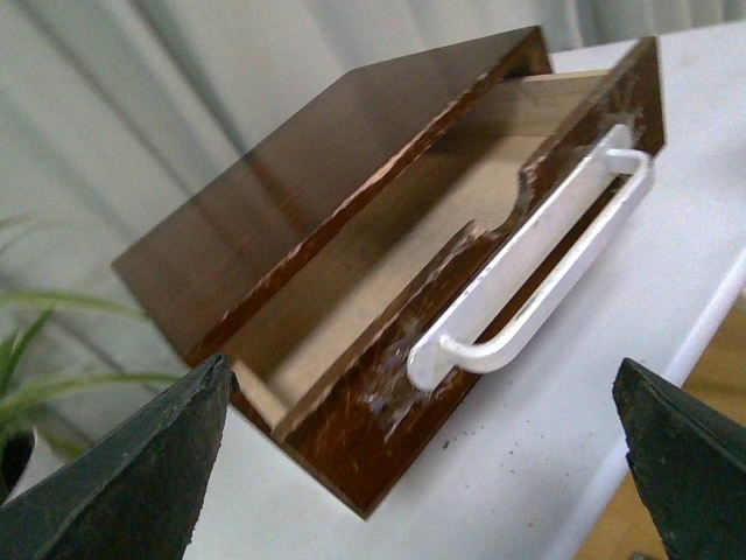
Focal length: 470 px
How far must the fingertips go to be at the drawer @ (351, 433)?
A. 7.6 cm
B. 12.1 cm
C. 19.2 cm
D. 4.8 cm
B
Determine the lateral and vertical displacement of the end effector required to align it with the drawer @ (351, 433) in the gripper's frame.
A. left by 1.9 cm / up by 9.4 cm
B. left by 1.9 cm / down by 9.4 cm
B
